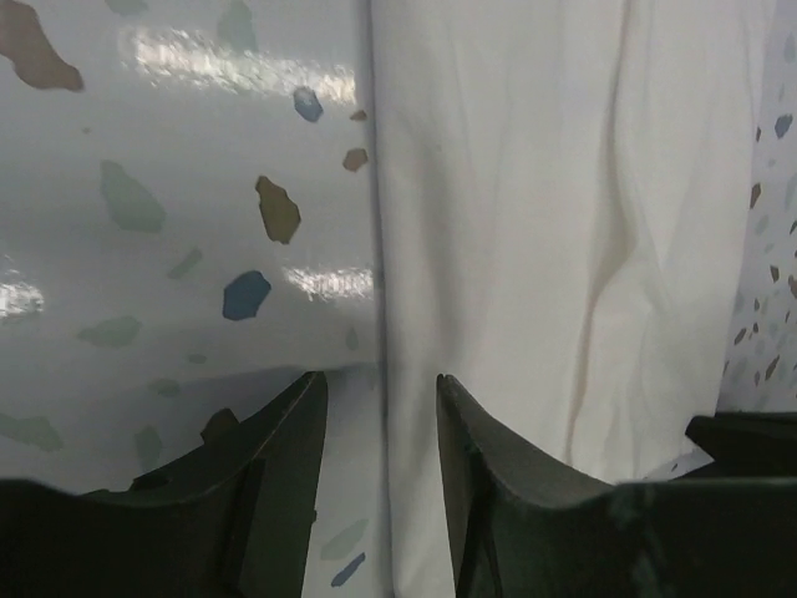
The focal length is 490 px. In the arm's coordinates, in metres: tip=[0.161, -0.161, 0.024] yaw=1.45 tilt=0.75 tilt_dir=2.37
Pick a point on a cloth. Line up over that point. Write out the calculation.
Cloth: pixel (565, 140)
Going straight down, the gripper lands at: (355, 363)
Error right in the image: about 0.090 m
Error up in the image: about 0.074 m
Image right, in the arm's axes = (cos(yaw), sin(yaw)) = (cos(1.45), sin(1.45)) = (0.121, 0.993)
Image up, in the arm's axes = (-sin(yaw), cos(yaw)) = (-0.993, 0.121)
Move = error right * image right + error up * image up = 0.090 * (0.121, 0.993) + 0.074 * (-0.993, 0.121) = (-0.063, 0.098) m
New position = tip + move = (0.161, -0.161) + (-0.063, 0.098) = (0.098, -0.063) m
Length of the move = sqrt((-0.063)^2 + 0.098^2) = 0.117 m
Lined up to begin with (within 0.02 m)? 0.117 >= 0.02, so no
